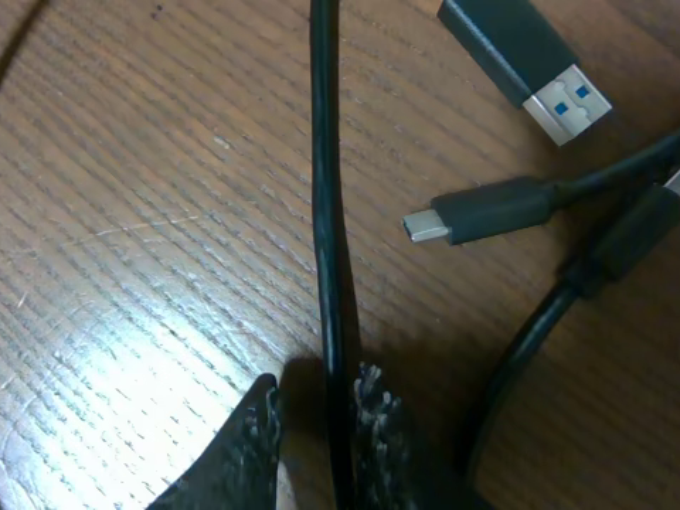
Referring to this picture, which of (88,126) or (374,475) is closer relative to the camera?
(374,475)

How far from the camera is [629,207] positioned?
9.1cm

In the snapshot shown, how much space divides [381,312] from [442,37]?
0.206 feet

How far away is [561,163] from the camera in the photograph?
0.328 ft

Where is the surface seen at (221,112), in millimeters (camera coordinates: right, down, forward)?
(-28, -33, 105)

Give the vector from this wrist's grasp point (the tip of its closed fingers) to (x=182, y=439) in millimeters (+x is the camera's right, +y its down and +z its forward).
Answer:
(-28, 7, 5)

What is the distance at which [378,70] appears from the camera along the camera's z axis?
104 millimetres

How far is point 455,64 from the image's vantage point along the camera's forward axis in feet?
0.338

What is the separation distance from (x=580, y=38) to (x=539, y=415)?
0.081m

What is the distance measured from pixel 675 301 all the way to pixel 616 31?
0.190ft

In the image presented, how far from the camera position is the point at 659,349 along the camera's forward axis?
96 millimetres

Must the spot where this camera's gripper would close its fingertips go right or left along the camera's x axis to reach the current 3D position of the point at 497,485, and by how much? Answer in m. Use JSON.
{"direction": "right", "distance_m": 0.039}

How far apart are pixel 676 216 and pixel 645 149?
1.7 cm

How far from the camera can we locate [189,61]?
10.7cm

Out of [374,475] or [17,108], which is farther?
[17,108]

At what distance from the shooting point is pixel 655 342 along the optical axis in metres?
0.096

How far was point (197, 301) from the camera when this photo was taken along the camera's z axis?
102 mm

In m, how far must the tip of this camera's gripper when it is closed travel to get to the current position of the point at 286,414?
0.006

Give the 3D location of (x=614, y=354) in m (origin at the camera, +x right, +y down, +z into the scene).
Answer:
(0.055, 0.020, 0.096)

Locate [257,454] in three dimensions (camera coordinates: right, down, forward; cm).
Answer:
(-1.4, 3.3, 7.5)

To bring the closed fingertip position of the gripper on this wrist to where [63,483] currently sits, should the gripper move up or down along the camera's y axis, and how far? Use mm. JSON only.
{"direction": "down", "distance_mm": 18}

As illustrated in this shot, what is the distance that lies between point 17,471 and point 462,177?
4.77 inches

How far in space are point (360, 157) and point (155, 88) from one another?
0.052 m

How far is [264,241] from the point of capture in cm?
10.2
